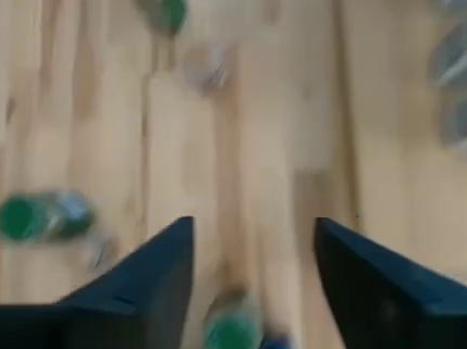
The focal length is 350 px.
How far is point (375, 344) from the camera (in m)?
0.072
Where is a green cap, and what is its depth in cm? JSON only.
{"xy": [19, 216], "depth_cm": 31.3}
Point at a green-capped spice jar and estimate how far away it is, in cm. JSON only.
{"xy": [48, 216], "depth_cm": 32.6}
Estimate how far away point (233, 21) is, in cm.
42.4
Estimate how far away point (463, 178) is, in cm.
33.3
